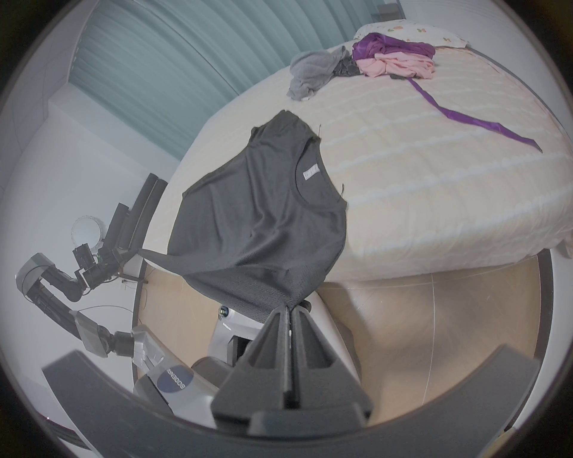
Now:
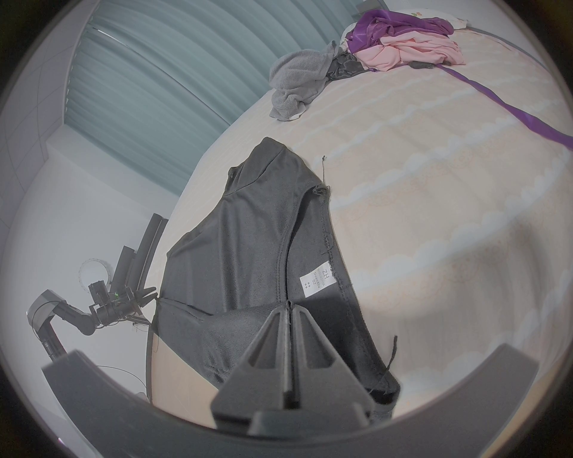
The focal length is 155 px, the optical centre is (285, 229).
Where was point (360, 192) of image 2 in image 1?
[335, 140]
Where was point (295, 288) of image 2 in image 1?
[300, 177]
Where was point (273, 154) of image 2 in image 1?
[289, 121]
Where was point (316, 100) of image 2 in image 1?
[321, 89]
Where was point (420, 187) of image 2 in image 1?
[362, 138]
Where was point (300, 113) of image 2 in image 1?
[309, 97]
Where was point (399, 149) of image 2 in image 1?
[358, 124]
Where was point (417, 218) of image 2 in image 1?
[357, 149]
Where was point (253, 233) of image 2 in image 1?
[275, 160]
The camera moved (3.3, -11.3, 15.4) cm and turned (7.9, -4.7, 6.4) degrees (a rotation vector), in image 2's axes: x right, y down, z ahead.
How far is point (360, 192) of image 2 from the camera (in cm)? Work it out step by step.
Same point in image 1: (335, 140)
Lens distortion: too large to triangulate
Estimated depth ≈ 13.4 cm
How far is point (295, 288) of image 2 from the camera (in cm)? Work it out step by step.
Same point in image 1: (300, 177)
Lens distortion: small
Corrected for the turn = (300, 177) rotated by (-7.9, 4.7, -6.4) degrees = (308, 197)
Disparity in y = 197 - 288 = -91 px
Pixels from centre = 197 - 229 = -32 px
Depth = (focal length * move down - pixels from centre * move ahead) / disparity = (155 * (-11.3) - (-32) * 15.4) / (-91) = (-1751.5 - (-492.8)) / (-91) = -1258.7 / (-91) = 13.8 cm
